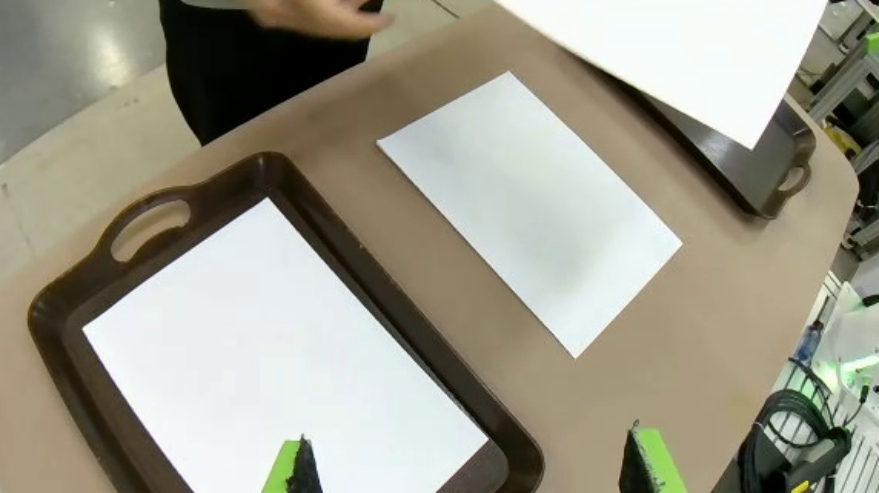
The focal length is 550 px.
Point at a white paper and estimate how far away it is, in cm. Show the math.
Location: (567, 234)
Edges: (445, 106), (629, 301)
Apparent span = √((629 − 445)² + (301 − 106)²) = 268 px
Physical span ≈ 29.6 cm
Distance = focal length × physical span / apparent span = 550 × 29.6 / 268 = 60.7 cm
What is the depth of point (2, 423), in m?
0.35
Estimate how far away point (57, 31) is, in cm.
143.2
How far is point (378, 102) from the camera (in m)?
0.58
